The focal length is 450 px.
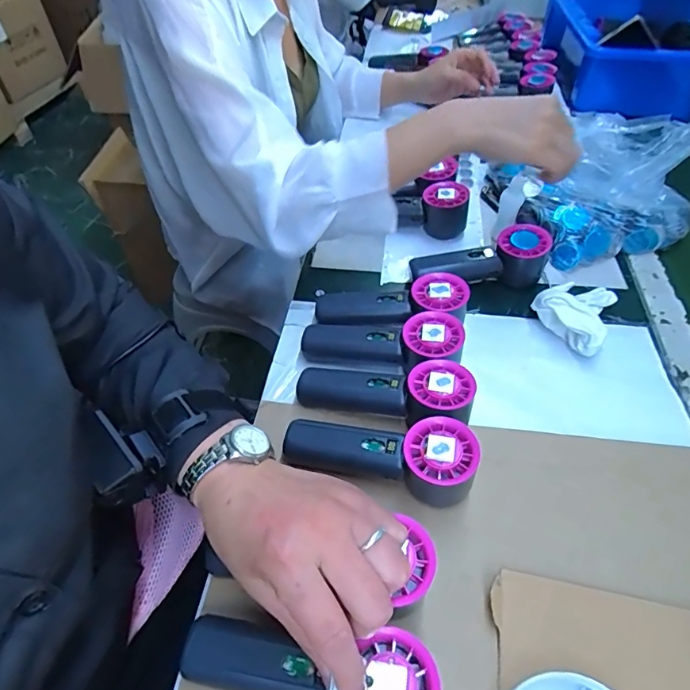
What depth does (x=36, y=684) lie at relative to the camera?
0.655 ft

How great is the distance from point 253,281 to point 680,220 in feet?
2.066

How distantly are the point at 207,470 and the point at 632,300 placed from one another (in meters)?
0.500

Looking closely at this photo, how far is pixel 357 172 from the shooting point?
43.1cm

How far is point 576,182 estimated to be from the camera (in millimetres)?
600

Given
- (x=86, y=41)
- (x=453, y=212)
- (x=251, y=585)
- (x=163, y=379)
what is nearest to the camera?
(x=251, y=585)

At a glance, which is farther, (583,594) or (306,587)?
(583,594)

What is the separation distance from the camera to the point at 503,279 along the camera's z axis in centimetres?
53.3

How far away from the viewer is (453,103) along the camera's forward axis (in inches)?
16.72

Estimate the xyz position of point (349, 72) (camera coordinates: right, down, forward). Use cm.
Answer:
(0.8, -48.6, 80.9)

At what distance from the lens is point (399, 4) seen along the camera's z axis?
1.268 m

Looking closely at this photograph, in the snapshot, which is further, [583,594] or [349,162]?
[349,162]

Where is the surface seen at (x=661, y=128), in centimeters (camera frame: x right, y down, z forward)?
(40.7, -27.9, 58.5)

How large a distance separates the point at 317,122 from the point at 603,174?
48.5 centimetres

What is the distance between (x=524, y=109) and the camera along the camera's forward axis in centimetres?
40.4

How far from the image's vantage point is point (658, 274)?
0.558 meters

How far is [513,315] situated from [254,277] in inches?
17.87

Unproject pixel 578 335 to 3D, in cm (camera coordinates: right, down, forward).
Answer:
(23.5, -0.9, 45.7)

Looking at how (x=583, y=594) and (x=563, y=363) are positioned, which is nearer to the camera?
(x=583, y=594)

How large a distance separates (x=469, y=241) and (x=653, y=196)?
222 mm

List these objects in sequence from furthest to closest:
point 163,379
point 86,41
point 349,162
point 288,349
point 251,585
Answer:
point 86,41
point 288,349
point 349,162
point 163,379
point 251,585

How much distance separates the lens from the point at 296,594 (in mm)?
226

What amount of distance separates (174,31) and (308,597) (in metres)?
0.519
